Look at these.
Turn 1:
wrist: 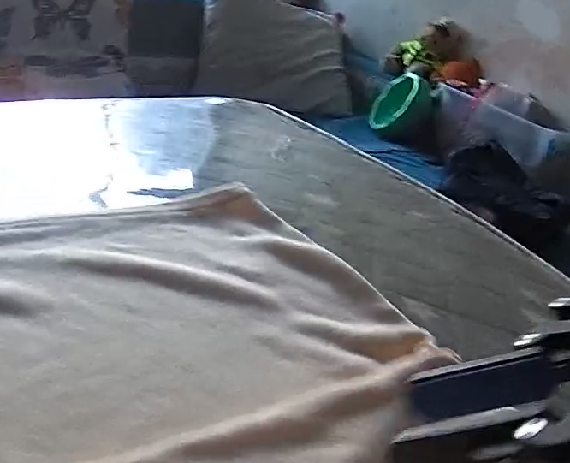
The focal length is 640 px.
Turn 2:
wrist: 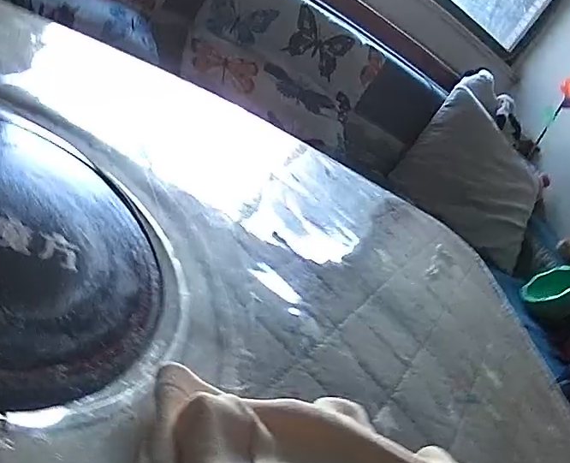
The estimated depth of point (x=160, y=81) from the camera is 23 inches.
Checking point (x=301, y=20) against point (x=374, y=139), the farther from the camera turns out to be point (x=374, y=139).
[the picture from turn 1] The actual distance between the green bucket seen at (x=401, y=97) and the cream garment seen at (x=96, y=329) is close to 83 inches.
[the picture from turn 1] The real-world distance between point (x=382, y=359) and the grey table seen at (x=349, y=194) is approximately 10 inches.
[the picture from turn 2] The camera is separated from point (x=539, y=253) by 94 inches.
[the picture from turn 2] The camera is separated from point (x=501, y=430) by 18 inches.
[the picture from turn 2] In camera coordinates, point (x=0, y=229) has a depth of 11 inches.
